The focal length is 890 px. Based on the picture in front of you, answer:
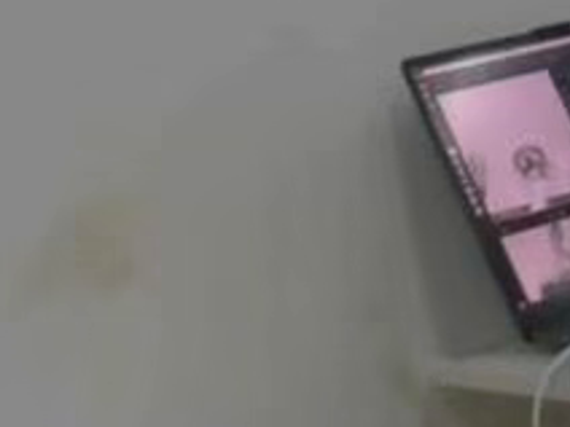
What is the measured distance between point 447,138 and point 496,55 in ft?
0.336

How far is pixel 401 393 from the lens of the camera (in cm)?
75.7

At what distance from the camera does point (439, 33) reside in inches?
32.39

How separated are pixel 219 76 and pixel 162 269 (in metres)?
0.167

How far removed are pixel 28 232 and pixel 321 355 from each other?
0.257m

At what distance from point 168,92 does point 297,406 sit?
0.906 ft

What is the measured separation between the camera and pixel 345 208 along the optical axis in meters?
0.764

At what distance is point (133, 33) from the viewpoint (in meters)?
0.723

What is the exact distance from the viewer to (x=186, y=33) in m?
0.738

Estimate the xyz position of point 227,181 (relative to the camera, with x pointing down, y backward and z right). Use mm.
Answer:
(-25, -731, -48)

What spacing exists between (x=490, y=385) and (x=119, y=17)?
0.408 meters

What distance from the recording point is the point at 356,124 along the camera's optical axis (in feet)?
2.556

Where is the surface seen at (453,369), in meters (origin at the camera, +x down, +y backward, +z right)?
(0.130, -0.730, 0.139)

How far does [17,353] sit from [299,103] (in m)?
0.310

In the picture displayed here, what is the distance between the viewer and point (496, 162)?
75.9 centimetres

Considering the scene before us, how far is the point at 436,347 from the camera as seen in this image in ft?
2.540

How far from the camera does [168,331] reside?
0.695m

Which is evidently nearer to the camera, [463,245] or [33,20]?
[33,20]

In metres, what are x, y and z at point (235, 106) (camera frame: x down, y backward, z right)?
(-0.086, -0.743, -0.042)
